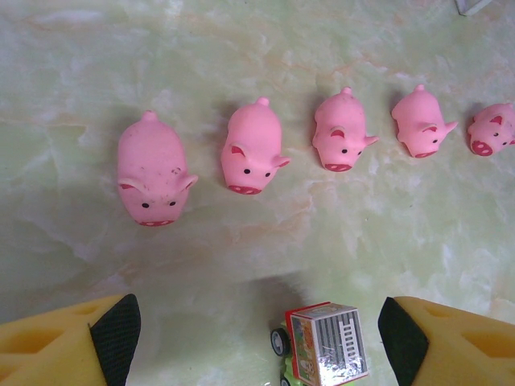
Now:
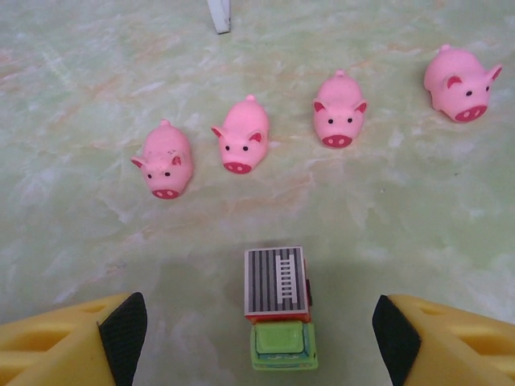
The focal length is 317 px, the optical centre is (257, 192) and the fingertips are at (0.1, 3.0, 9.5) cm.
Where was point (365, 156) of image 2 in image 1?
[352, 181]
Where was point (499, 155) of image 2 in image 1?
[432, 191]
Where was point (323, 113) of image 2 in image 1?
[339, 141]
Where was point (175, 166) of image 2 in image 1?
[182, 192]
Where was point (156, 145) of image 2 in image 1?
[151, 157]
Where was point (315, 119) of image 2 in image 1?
[325, 141]
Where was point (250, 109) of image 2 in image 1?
[270, 121]
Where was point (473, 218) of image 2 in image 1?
[420, 245]
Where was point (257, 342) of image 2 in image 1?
out of view
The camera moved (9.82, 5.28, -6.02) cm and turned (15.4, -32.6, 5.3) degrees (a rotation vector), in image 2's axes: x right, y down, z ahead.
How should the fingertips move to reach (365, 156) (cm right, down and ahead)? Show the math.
Same point in image 1: (352, 181)
Lens distortion: small
With the camera's turn undone = (352, 181) rotated by (-15.4, 32.6, -5.3) degrees = (637, 261)
Disparity in x = 637 - 365 = 272 px
Pixels from centre = 637 - 257 = 380 px
Depth = (focal length · move right - pixels from centre · move ahead) / disparity = (317 · 9.82 - 380 · (-6.02)) / 272 = (3112.94 - (-2287.6)) / 272 = 5400.54 / 272 = 19.9 cm
Right of the camera = (x - centre x) · depth / focal length = (365 - 257) · 19.9 / 317 = 6.8 cm
Down from the camera = (y - centre y) · depth / focal length = (156 - 192) · 19.9 / 317 = -2.3 cm
Offset = (right, down, depth) - fingertips = (6.8, -2.3, 19.9) - (0.1, 3.0, 9.5) = (6.7, -5.3, 10.4) cm
Between the fingers? no
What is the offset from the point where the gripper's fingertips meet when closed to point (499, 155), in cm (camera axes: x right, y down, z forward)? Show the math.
Same point in image 1: (432, 191)
Lens distortion: small
With the camera's turn undone = (432, 191) rotated by (-15.4, 32.6, -5.3) degrees = (867, 273)
Disparity in x = 867 - 499 = 368 px
Pixels from centre = 867 - 257 = 610 px
Depth = (focal length · move right - pixels from centre · move ahead) / disparity = (317 · 9.82 - 610 · (-6.02)) / 368 = (3112.94 - (-3672.2)) / 368 = 6785.14 / 368 = 18.4 cm
Right of the camera ≈ 14.2 cm
Down from the camera ≈ -2.2 cm
Offset = (right, down, depth) - fingertips = (14.2, -2.2, 18.4) - (0.1, 3.0, 9.5) = (14.1, -5.2, 8.9) cm
Between the fingers? no
